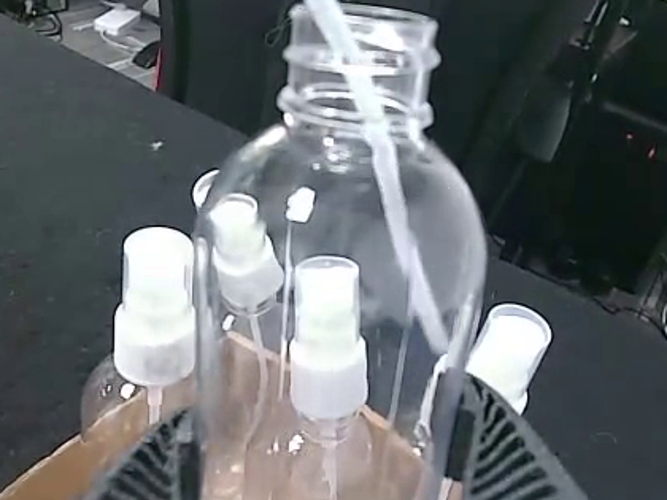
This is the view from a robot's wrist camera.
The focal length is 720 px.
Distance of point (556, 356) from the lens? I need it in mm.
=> 363
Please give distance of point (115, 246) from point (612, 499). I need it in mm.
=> 261
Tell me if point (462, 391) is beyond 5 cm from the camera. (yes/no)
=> yes
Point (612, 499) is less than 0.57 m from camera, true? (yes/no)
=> yes
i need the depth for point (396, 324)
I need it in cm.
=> 10.6
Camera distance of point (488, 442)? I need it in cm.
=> 10.7
